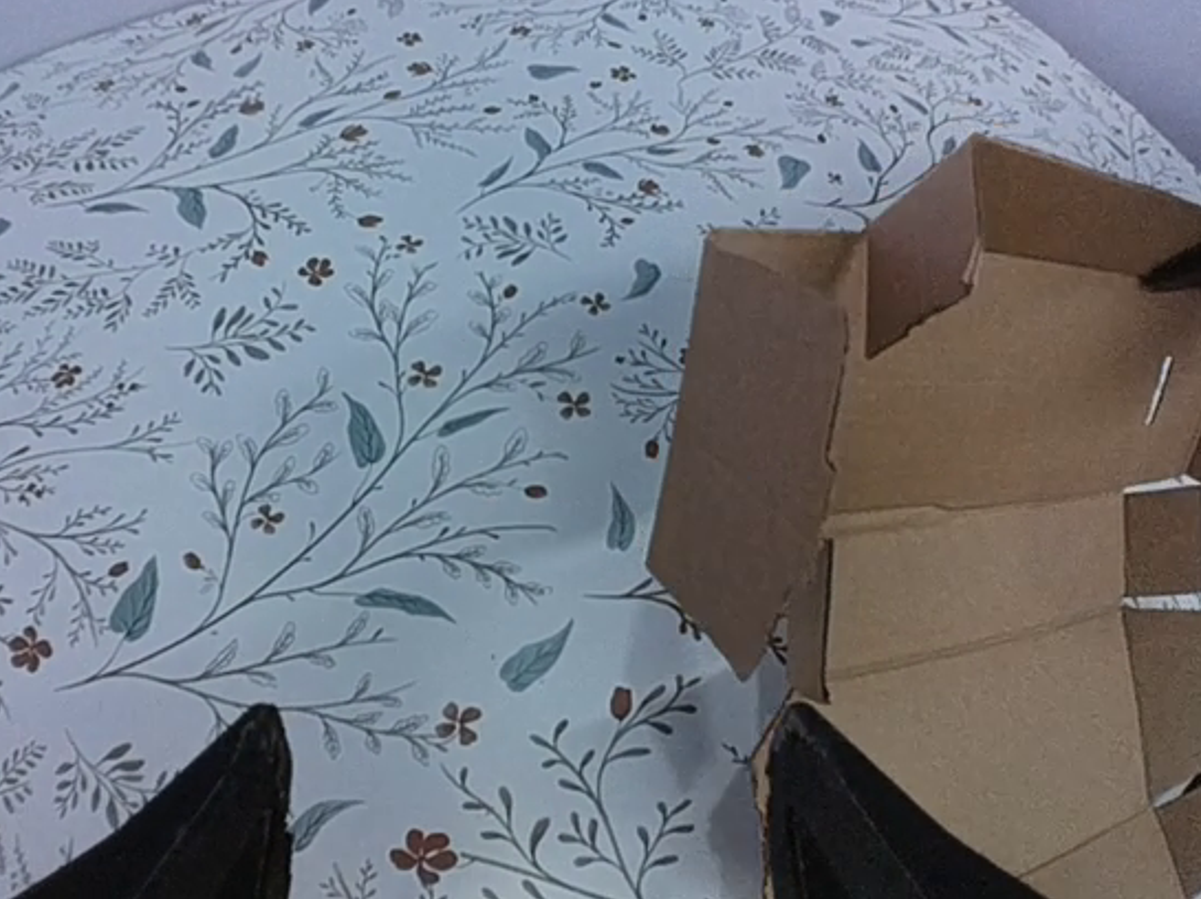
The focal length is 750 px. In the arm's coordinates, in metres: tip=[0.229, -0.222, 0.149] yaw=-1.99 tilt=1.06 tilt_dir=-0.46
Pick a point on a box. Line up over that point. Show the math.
Box: pixel (928, 397)
Spot straight below the gripper: (501, 801)
Error right in the image: about 0.130 m
Error up in the image: about 0.105 m
Image right, in the arm's axes = (cos(yaw), sin(yaw)) = (cos(-1.99), sin(-1.99)) = (-0.407, -0.913)
Image up, in the arm's axes = (-sin(yaw), cos(yaw)) = (0.913, -0.407)
Move = error right * image right + error up * image up = 0.130 * (-0.407, -0.913) + 0.105 * (0.913, -0.407) = (0.043, -0.161) m
Goal = tip + move = (0.229, -0.222) + (0.043, -0.161) = (0.272, -0.383) m
Distance to move = sqrt(0.043^2 + (-0.161)^2) = 0.167 m
Lined up already (within 0.02 m)? 0.167 >= 0.02, so no
